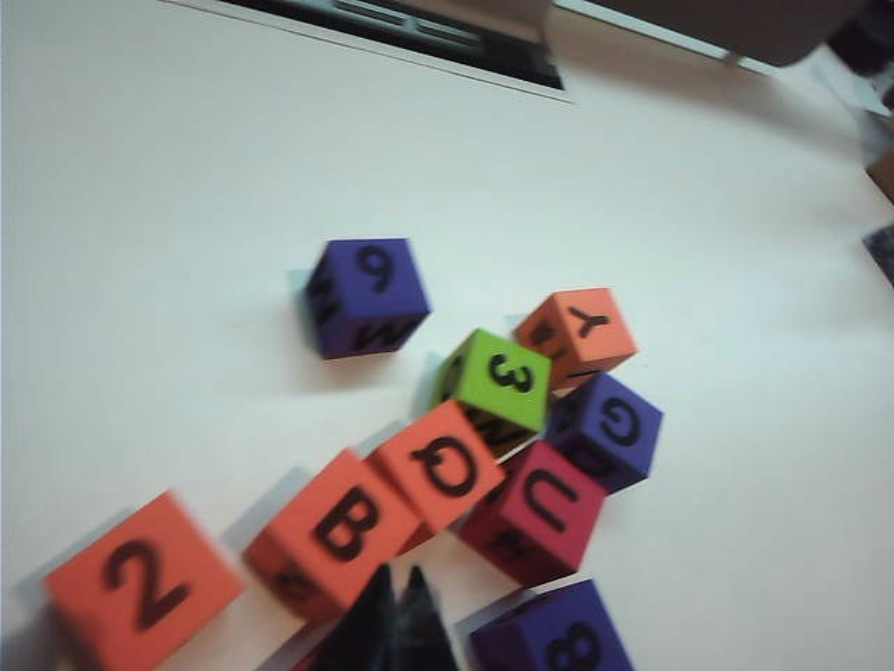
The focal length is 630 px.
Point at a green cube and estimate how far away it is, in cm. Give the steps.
Pixel: (495, 376)
Endpoints: (452, 353), (543, 423)
Size in the image = sqrt((543 - 452)^2 + (423 - 353)^2) = 115 px
Actual size: about 6.8 cm
Distance from the camera = focal length * actual size / size in the image = 630 * 6.8 / 115 = 37.3 cm
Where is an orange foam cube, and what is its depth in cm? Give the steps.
Pixel: (436, 462)
Endpoints: (401, 432), (457, 517)
Size in the image = sqrt((457 - 401)^2 + (517 - 432)^2) = 102 px
Actual size: about 4.9 cm
Distance from the camera = focal length * actual size / size in the image = 630 * 4.9 / 102 = 30.3 cm
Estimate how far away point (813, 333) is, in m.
0.615
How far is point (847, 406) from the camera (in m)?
0.580
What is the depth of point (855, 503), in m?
0.519
